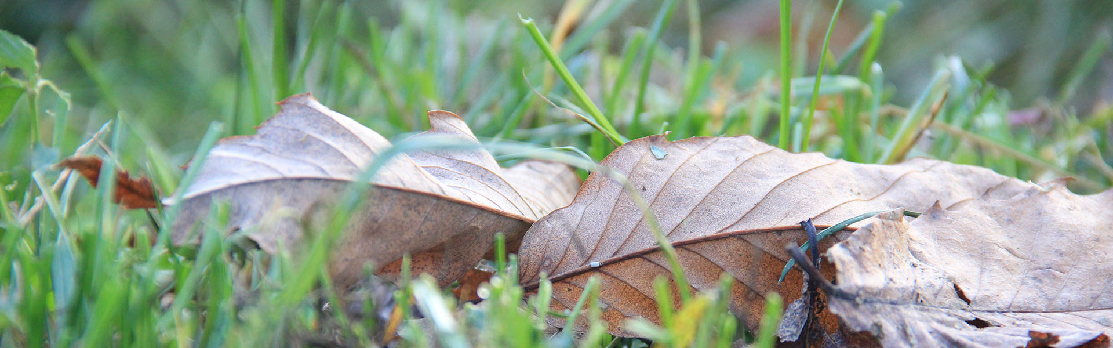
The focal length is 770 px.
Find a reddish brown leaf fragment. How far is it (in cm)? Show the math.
Location: (123, 183)
Opposite edges: (62, 159), (157, 203)
Span in the image = sqrt((157 - 62)^2 + (203 - 159)^2) = 105 px
Physical span ≈ 2.2 cm
Distance = focal length * physical span / span in the image = 770 * 2.2 / 105 = 16.1 cm
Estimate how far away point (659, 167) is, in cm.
15.4
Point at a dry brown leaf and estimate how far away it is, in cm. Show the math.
Location: (715, 211)
Opposite edges: (523, 256), (1030, 184)
Span in the image = sqrt((1030 - 523)^2 + (256 - 184)^2) = 512 px
Physical span ≈ 9.9 cm
Distance = focal length * physical span / span in the image = 770 * 9.9 / 512 = 14.9 cm
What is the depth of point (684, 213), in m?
0.15
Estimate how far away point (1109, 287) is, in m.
0.15
